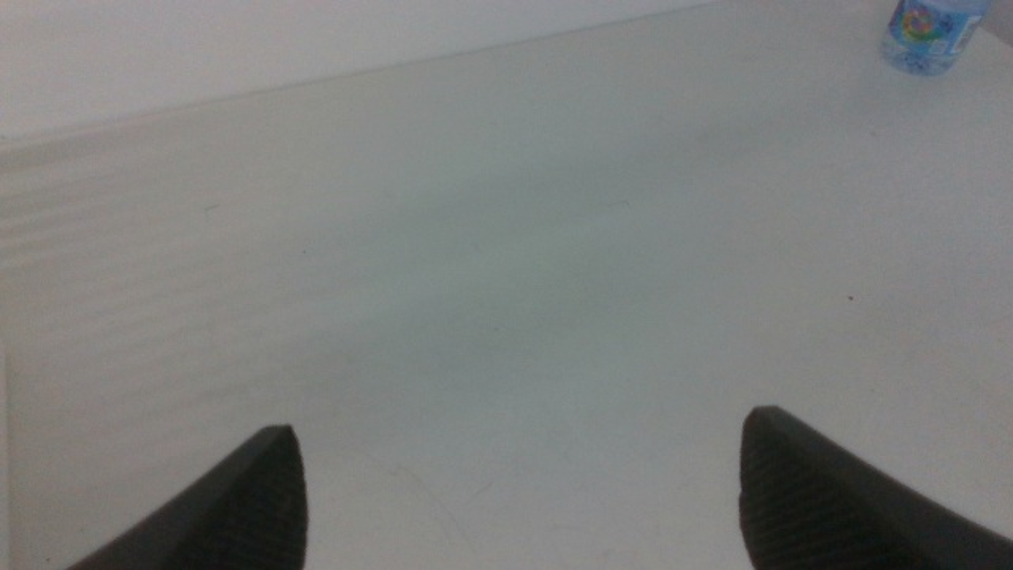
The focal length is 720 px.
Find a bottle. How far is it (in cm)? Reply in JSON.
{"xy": [937, 32], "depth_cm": 58.9}
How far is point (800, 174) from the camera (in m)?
0.551
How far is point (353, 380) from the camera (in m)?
0.402
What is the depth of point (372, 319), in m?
0.434
